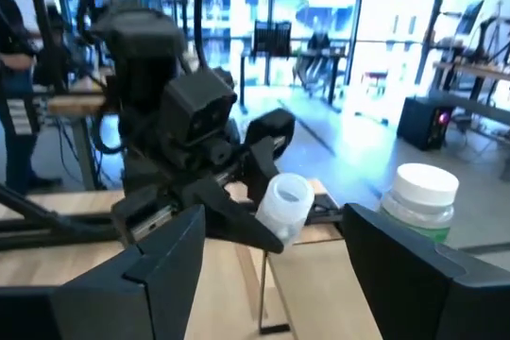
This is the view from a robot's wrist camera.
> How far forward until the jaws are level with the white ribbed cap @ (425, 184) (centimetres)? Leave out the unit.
13.7
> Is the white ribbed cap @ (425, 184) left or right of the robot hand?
right
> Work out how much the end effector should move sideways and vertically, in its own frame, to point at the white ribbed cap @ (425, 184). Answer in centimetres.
right 13.4 and down 4.8
